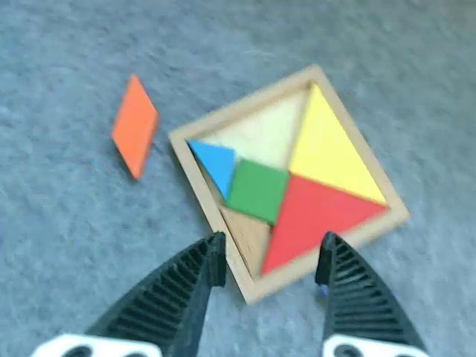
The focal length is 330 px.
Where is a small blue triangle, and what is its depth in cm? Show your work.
Location: (217, 163)
Opposite edges: (205, 170), (234, 151)
Apparent size = √((234 − 205)² + (170 − 151)²) = 35 px
Physical size ≈ 2.4 cm
Depth = focal length × physical size / apparent size = 330 × 2.4 / 35 = 22.6 cm
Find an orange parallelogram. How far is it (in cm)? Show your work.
Location: (134, 126)
Opposite edges: (115, 120), (154, 133)
Apparent size = √((154 − 115)² + (133 − 120)²) = 41 px
Physical size ≈ 2.7 cm
Depth = focal length × physical size / apparent size = 330 × 2.7 / 41 = 21.7 cm
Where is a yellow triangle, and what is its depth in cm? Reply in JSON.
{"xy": [331, 152], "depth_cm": 22.8}
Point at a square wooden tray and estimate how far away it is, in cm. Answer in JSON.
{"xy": [245, 103], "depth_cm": 23.7}
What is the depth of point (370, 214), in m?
0.219
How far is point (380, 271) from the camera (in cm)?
22.0
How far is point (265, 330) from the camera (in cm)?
21.0
